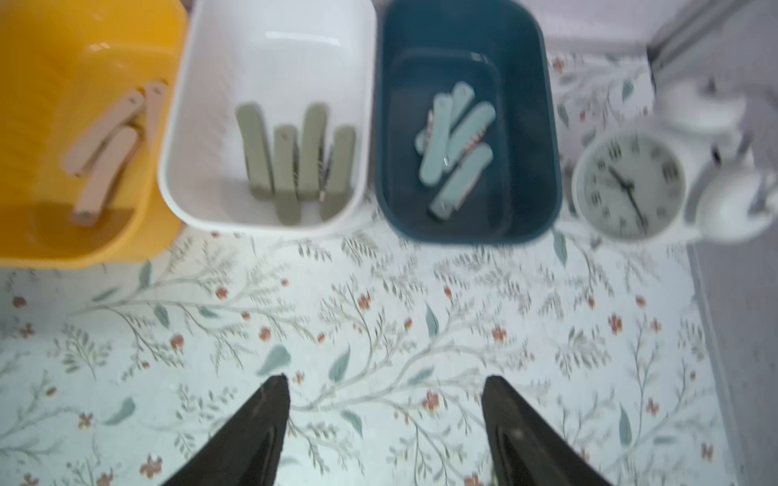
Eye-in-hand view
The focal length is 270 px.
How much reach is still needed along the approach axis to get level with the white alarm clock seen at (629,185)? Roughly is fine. 18 cm
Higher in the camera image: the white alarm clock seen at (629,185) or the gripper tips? the white alarm clock seen at (629,185)
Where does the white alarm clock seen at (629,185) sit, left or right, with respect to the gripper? right
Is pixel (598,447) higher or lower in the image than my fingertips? lower
